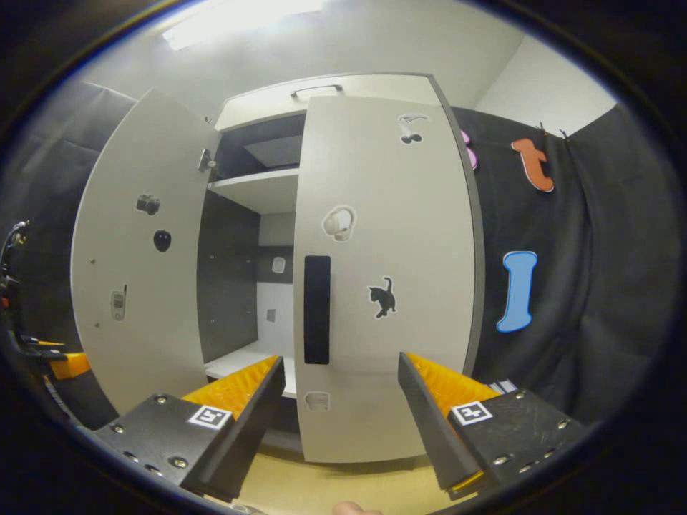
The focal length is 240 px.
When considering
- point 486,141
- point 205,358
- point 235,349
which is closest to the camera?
point 205,358

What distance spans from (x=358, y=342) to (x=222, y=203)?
45.9 cm

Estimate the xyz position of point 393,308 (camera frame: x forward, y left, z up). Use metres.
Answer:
(0.287, -0.066, -0.076)

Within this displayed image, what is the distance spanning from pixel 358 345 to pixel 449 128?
434 mm

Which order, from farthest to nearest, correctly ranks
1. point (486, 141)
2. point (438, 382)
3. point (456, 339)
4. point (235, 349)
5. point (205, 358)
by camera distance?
point (486, 141), point (235, 349), point (205, 358), point (456, 339), point (438, 382)

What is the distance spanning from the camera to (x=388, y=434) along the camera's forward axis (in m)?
0.261

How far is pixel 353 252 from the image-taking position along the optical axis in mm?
291

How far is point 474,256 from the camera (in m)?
0.297

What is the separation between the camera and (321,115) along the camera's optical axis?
30.7 cm

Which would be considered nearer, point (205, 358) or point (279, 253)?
point (205, 358)

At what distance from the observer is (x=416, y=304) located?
0.945 feet

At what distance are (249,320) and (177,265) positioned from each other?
1.105 ft

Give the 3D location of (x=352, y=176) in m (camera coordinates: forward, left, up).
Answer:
(0.299, -0.013, 0.128)

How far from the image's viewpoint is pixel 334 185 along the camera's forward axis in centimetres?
29.7

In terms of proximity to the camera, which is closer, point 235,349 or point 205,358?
point 205,358

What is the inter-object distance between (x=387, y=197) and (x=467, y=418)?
291 millimetres

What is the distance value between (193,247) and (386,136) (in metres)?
0.415

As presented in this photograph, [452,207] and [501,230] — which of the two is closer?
[452,207]

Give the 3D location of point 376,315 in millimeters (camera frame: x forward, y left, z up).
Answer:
(285, -43, -85)

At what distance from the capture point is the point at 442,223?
30.0 cm

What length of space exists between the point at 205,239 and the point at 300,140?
0.351 metres

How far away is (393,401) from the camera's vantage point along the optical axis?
0.270m

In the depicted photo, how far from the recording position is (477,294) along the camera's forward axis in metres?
0.290
